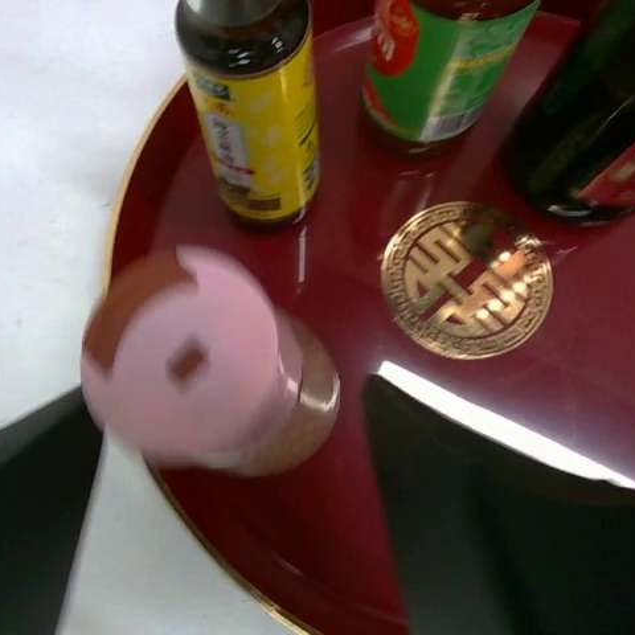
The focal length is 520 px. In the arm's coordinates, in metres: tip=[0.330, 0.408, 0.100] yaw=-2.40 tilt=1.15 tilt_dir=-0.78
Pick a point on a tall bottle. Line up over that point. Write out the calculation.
Tall bottle: at (248, 46)
Going straight down, the gripper lands at: (259, 415)
Gap right in the picture ≈ 0.008 m (measured parallel to the ground, though from here the point appears left of the landing spot)
Gap up in the picture ≈ 0.082 m
Picture right, in the arm's axes = (cos(yaw), sin(yaw)) = (cos(-2.40), sin(-2.40)) = (-0.737, -0.675)
Picture up, in the arm's axes = (-sin(yaw), cos(yaw)) = (0.675, -0.737)
Move = gap right × picture right + gap up × picture up = 0.008 × (-0.737, -0.675) + 0.082 × (0.675, -0.737) = (0.049, -0.066) m
New position = tip + move = (0.330, 0.408) + (0.049, -0.066) = (0.379, 0.342) m
Length of the move = √(0.049² + (-0.066)²) = 0.082 m
Lined up before the move (within 0.02 m)? 0.082 ≥ 0.02, so no
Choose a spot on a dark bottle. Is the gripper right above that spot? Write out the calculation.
Dark bottle: at (589, 148)
Going straight down, the gripper lands at: (259, 415)
Gap right in the picture ≈ 0.122 m
Gap up in the picture ≈ 0.085 m
Picture right, in the arm's axes = (cos(yaw), sin(yaw)) = (cos(-2.40), sin(-2.40)) = (-0.737, -0.675)
Picture up, in the arm's axes = (-sin(yaw), cos(yaw)) = (0.675, -0.737)
Move = gap right × picture right + gap up × picture up = 0.122 × (-0.737, -0.675) + 0.085 × (0.675, -0.737) = (-0.033, -0.145) m
New position = tip + move = (0.330, 0.408) + (-0.033, -0.145) = (0.297, 0.263) m
Length of the move = √((-0.033)² + (-0.145)²) = 0.149 m
Lined up (within 0.02 m)? 0.149 ≥ 0.02, so no
